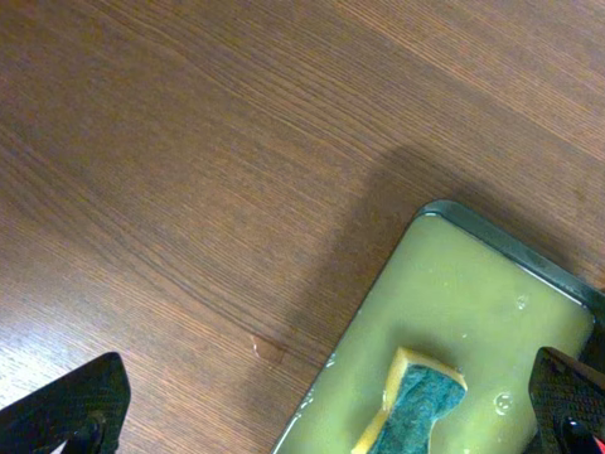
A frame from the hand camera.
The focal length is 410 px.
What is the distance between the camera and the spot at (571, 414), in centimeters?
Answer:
Roughly 7.6 cm from the viewpoint.
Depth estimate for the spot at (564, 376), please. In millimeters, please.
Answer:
The camera is 78 mm from the spot at (564, 376).
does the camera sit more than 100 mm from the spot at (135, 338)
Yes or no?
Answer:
yes
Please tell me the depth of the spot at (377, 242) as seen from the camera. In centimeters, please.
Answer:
Looks like 33.1 cm.
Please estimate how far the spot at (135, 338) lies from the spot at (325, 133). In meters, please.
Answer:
Somewhere around 0.226 m.
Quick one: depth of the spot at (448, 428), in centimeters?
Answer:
Around 31.6 cm.
